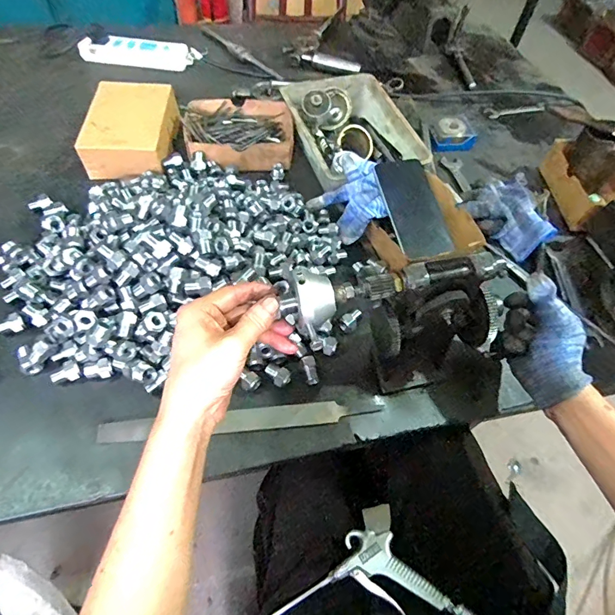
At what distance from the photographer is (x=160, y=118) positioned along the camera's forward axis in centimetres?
64.8

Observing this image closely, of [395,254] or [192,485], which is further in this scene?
[395,254]

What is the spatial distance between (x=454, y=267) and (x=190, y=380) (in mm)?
251

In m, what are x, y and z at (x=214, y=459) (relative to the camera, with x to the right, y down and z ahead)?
(-0.097, 0.159, 0.428)

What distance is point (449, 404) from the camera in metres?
0.487

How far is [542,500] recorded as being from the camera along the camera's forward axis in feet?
3.276

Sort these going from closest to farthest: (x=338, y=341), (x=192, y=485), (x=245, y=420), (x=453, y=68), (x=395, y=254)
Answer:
(x=192, y=485)
(x=245, y=420)
(x=338, y=341)
(x=395, y=254)
(x=453, y=68)

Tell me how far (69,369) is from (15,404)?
2.65 inches

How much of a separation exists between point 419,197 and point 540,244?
0.190 meters

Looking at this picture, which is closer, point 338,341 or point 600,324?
point 338,341

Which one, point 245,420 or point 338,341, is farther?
point 338,341

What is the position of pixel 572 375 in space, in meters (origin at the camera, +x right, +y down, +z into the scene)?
(0.259, 0.066, 0.400)

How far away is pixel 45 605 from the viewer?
0.379 m

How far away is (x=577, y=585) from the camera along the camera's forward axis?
89.5cm

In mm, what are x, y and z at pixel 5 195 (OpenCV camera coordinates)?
(-460, -170, 625)

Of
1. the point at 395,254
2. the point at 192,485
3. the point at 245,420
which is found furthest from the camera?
the point at 395,254

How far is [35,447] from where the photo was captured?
426mm

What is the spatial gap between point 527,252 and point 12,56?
1.007m

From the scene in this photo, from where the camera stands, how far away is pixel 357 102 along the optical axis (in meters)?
0.749

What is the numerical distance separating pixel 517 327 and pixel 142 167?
1.846 feet

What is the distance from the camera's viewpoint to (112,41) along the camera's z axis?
80.6 centimetres

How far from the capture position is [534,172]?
2.474ft
